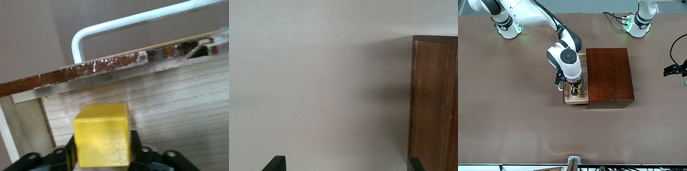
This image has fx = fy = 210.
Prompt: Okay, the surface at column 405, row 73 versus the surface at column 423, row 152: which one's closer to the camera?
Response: surface at column 423, row 152

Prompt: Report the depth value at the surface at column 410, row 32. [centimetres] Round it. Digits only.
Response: 47

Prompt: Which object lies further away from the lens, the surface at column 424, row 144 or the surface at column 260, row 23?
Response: surface at column 260, row 23

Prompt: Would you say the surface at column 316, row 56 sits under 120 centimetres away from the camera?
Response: Yes.

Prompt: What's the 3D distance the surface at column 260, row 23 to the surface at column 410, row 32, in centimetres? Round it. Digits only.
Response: 34

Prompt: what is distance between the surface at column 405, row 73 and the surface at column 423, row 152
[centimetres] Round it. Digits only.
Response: 19

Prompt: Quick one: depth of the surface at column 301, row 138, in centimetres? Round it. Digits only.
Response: 54

